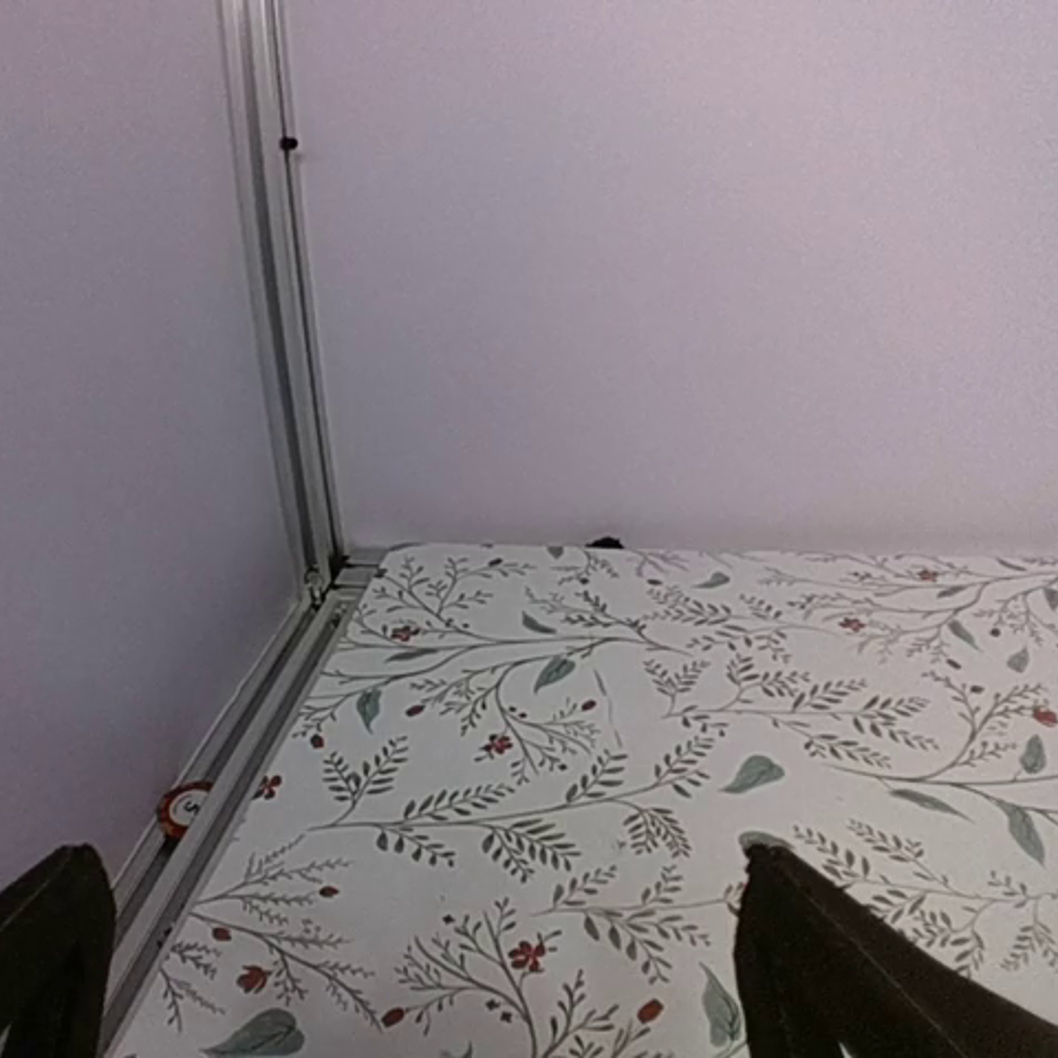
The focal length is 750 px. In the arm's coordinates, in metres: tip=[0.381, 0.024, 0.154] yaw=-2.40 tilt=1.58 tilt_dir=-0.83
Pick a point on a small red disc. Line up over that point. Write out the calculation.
Small red disc: pixel (181, 810)
Going straight down, the gripper lands: below the picture
Gap right in the picture ≈ -0.132 m
Gap up in the picture ≈ 0.183 m
Picture right, in the arm's axes = (cos(yaw), sin(yaw)) = (cos(-2.40), sin(-2.40)) = (-0.737, -0.675)
Picture up, in the arm's axes = (-sin(yaw), cos(yaw)) = (0.675, -0.737)
Move = gap right × picture right + gap up × picture up = -0.132 × (-0.737, -0.675) + 0.183 × (0.675, -0.737) = (0.221, -0.046) m
Target = tip + move = (0.381, 0.024) + (0.221, -0.046) = (0.602, -0.022) m
Length of the move = √(0.221² + (-0.046)²) = 0.226 m
Lined up before moving (within 0.02 m)? 0.226 ≥ 0.02, so no
